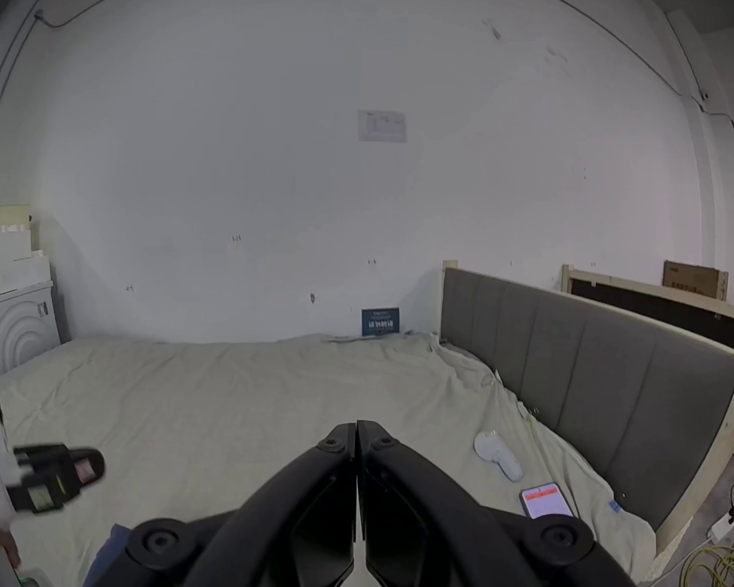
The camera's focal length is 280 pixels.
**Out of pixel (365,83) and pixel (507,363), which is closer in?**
Pixel (507,363).

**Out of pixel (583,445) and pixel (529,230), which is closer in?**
Pixel (583,445).

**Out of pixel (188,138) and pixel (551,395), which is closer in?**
Pixel (551,395).

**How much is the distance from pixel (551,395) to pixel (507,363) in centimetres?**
19.5 centimetres.

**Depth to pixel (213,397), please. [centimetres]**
68.2 centimetres.

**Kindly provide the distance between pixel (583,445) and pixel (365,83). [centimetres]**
153.7 centimetres.

